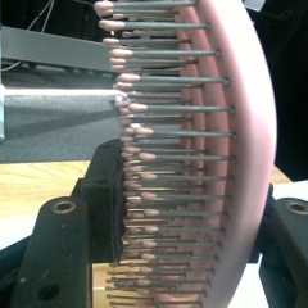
[INFO] farther item, the spot at pixel (199, 265) vs the spot at pixel (21, 176): spot at pixel (21, 176)
[INFO] farther item, the hairbrush at pixel (200, 159) vs the spot at pixel (19, 176): spot at pixel (19, 176)
[INFO] farther item, the spot at pixel (61, 83) vs the spot at pixel (53, 225): spot at pixel (61, 83)
[INFO] the spot at pixel (247, 193) depth estimate (centimetres): 7
[INFO] viewer distance to the spot at pixel (226, 177) (centimetres): 7
